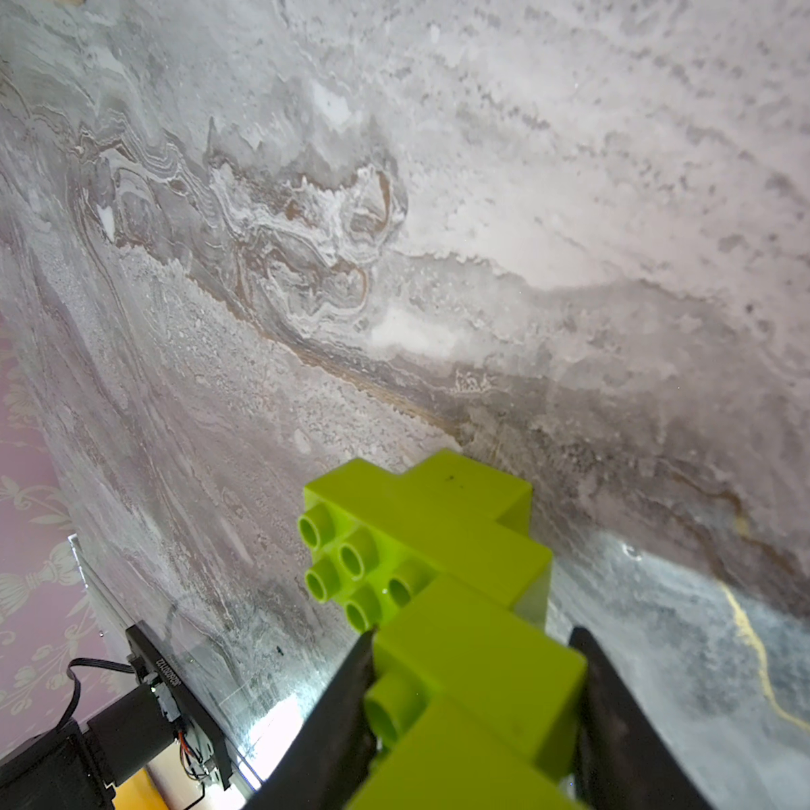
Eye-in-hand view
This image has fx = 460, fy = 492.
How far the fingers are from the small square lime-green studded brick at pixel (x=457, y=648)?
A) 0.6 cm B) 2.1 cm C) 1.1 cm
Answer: B
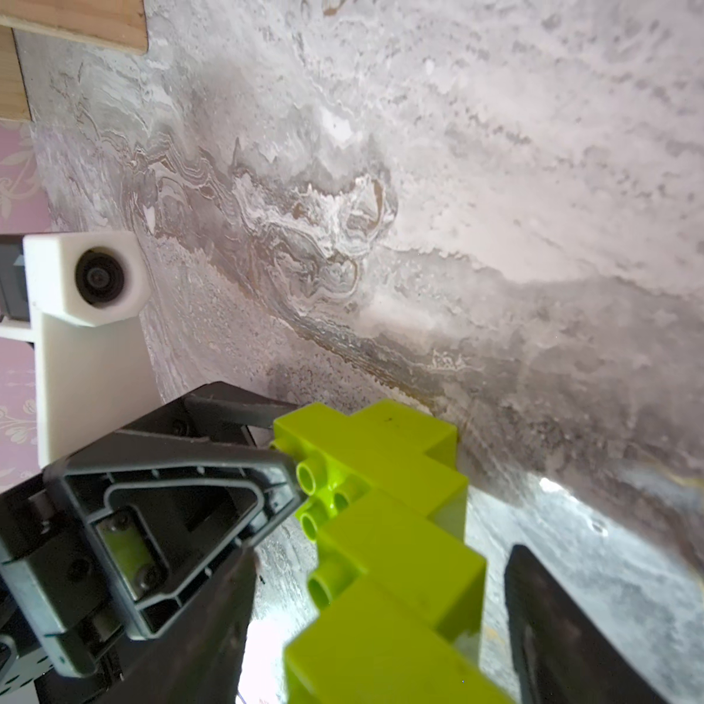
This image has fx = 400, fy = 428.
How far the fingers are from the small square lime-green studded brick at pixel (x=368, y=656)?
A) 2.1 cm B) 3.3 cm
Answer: B
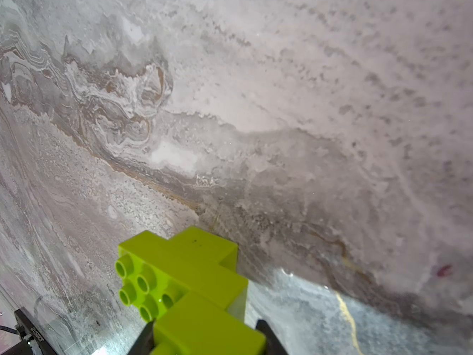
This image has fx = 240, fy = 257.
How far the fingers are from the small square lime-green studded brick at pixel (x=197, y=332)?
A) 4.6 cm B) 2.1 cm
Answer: B
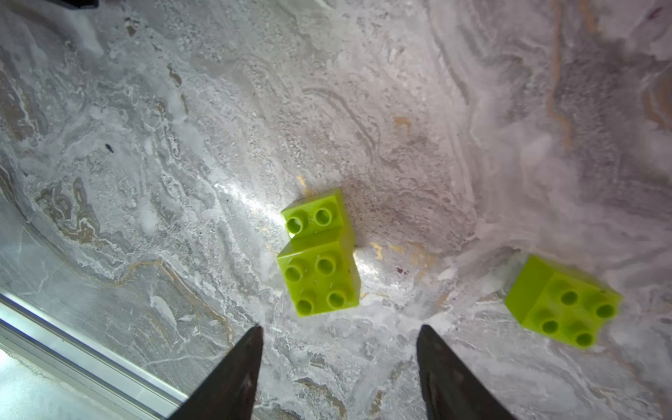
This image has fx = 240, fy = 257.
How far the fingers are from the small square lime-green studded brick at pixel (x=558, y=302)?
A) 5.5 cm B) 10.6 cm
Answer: B
